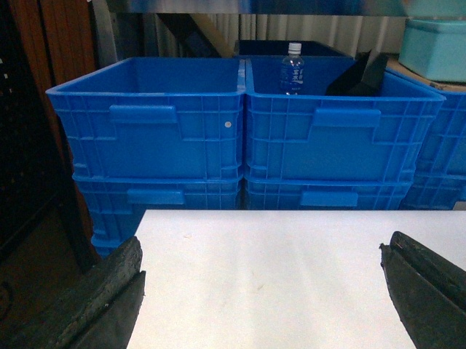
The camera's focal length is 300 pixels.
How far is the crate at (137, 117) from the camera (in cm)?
48.5
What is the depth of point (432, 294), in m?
0.081
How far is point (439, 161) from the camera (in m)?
0.554
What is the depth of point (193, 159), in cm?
51.1
